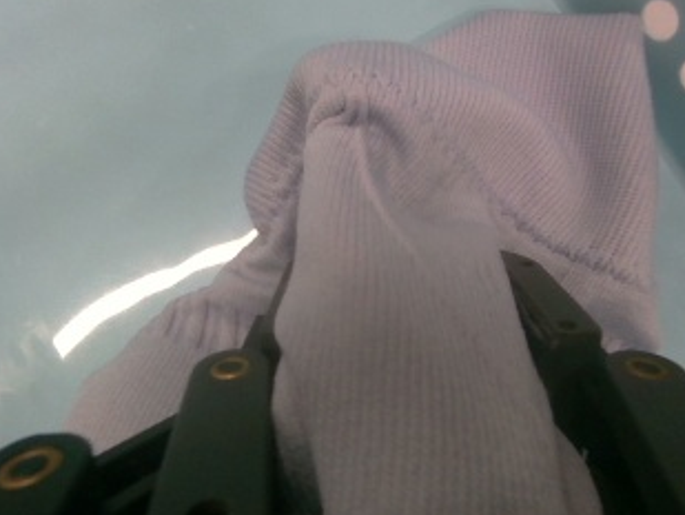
Of the pair the point at (313, 74) and the pale lilac ribbed knit cloth seen at (426, 327), the one farther out is the point at (313, 74).
Taking depth into account, the pale lilac ribbed knit cloth seen at (426, 327) and the point at (280, 85) are 78 millimetres apart.
The point at (103, 207) and the point at (510, 478) are 109 millimetres apart.
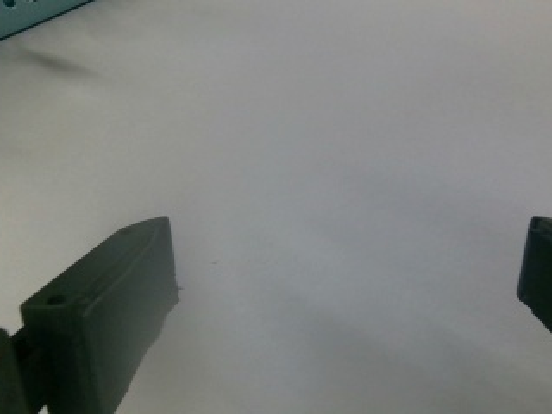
Of the pair the point at (276, 168) and the point at (309, 42), the one farther out is the point at (309, 42).
Taking depth into account, the point at (328, 382) and the point at (385, 137) are 121 millimetres apart.
The point at (276, 168) and the point at (309, 42) are 126 millimetres apart.
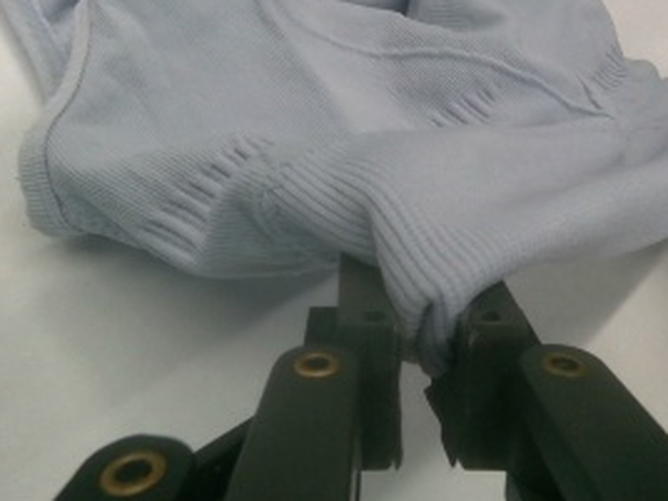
Of the pair the point at (487, 250) and the point at (312, 130), the one farther out is the point at (312, 130).
Taking depth into account, the point at (487, 250) and the point at (330, 183) are 31 millimetres apart.
The point at (312, 130) and the point at (90, 462) are 124 millimetres apart.
